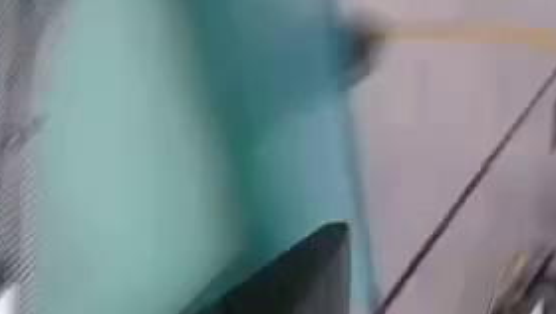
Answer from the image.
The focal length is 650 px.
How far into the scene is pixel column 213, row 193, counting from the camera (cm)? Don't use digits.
twenty-five centimetres

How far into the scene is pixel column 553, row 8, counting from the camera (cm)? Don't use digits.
two hundred ninety-five centimetres

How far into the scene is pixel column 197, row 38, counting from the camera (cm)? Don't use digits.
twenty-three centimetres

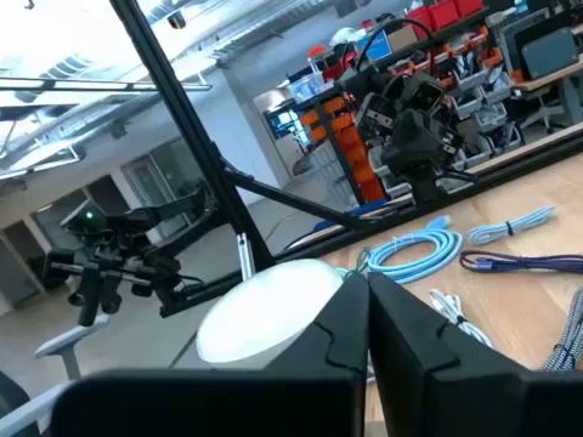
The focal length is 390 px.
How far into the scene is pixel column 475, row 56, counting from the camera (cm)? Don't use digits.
two hundred five centimetres

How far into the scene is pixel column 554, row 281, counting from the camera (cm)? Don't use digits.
thirty-seven centimetres

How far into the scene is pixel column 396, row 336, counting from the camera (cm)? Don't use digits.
seven centimetres

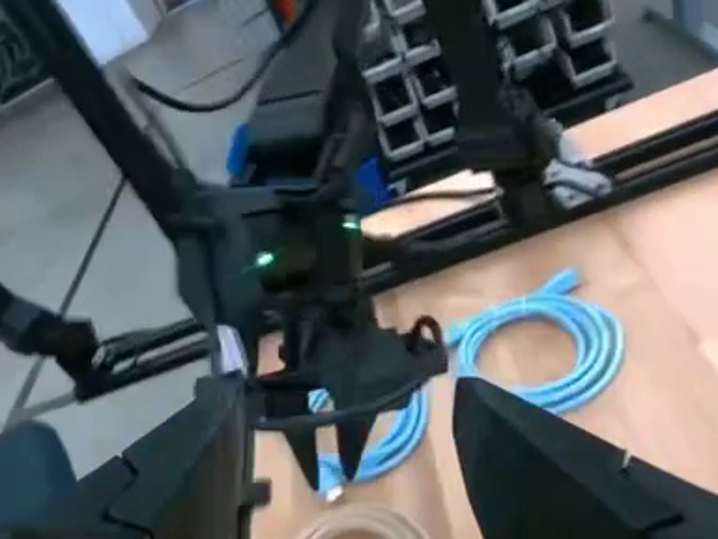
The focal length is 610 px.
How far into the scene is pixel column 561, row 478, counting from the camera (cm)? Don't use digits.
seven centimetres

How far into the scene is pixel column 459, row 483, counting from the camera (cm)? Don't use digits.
fifty-one centimetres

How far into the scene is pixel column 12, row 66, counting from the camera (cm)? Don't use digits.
five hundred sixty-two centimetres

